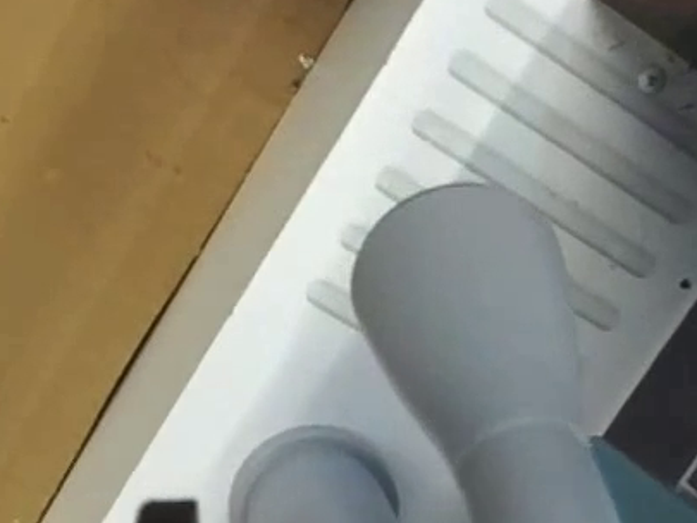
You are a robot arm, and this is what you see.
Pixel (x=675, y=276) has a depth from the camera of 15.0 in.
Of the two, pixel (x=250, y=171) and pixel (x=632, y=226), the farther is pixel (x=250, y=171).
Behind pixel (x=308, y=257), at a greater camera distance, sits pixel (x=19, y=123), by 2.6 in.
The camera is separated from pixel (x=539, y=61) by 14.2 in.
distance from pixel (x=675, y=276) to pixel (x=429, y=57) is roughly 3.9 in
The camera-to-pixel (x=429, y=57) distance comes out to 14.0 in.
